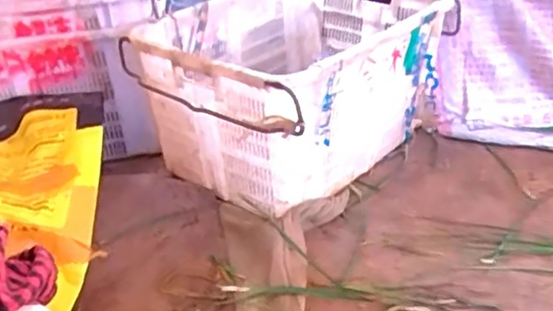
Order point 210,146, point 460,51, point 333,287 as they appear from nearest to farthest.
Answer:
point 333,287, point 210,146, point 460,51

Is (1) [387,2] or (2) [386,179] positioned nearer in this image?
(2) [386,179]

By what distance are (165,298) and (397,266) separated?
0.449 meters

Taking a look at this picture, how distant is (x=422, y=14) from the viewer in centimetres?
143.2

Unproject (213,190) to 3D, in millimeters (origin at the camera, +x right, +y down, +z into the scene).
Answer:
(-144, 80, 1442)

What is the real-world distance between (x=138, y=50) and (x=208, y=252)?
44.8cm

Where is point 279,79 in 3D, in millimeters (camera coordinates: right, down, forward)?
(6, -138, 1144)

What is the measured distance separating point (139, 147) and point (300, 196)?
48.4cm

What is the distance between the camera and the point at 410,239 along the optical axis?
1.295 m

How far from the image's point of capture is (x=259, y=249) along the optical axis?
128.1cm

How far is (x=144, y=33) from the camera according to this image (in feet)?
4.872

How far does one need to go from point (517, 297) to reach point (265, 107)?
0.579 m

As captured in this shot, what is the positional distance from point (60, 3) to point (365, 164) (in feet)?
2.611

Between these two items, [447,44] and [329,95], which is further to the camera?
[447,44]

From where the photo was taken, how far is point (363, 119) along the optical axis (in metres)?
1.413

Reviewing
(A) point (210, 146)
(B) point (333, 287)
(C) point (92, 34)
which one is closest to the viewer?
(B) point (333, 287)

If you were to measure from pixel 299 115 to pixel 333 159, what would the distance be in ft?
0.863

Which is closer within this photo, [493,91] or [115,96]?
[115,96]

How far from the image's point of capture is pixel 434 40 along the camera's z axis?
155.0cm

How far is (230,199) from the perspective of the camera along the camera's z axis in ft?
4.656

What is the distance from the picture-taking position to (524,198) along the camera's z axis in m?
1.406

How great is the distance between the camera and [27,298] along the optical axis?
0.382 metres

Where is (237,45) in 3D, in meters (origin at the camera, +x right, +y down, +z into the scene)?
(-0.106, -0.298, 1.714)
